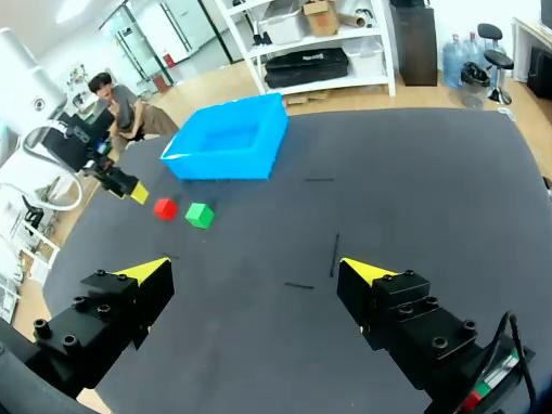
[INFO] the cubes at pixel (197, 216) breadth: 0.046 meters
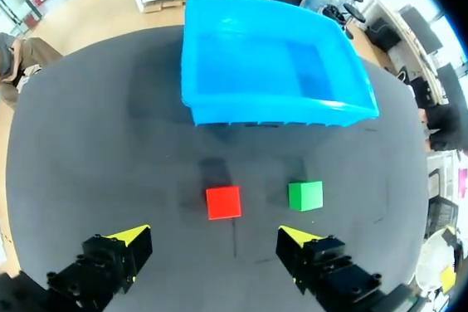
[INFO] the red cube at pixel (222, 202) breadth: 0.031 meters
